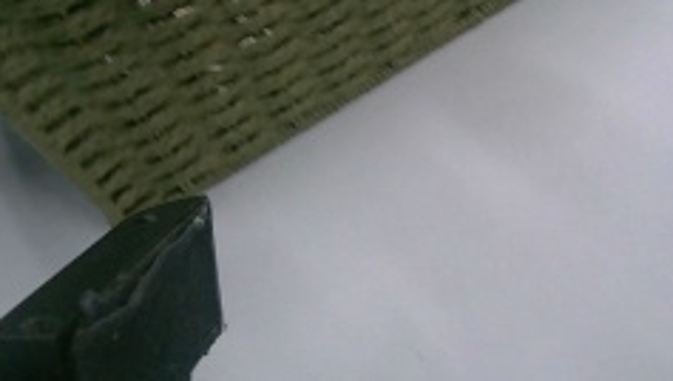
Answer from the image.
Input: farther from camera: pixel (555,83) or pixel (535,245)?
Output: My answer is pixel (555,83).
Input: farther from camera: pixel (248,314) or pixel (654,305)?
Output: My answer is pixel (248,314).
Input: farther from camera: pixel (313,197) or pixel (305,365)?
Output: My answer is pixel (313,197).
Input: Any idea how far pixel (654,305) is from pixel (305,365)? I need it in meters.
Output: About 0.127 m.
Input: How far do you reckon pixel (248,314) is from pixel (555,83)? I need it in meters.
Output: approx 0.166 m
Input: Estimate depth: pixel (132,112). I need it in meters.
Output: 0.236 m from the camera.
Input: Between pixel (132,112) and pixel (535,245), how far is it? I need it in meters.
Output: 0.157 m or so.
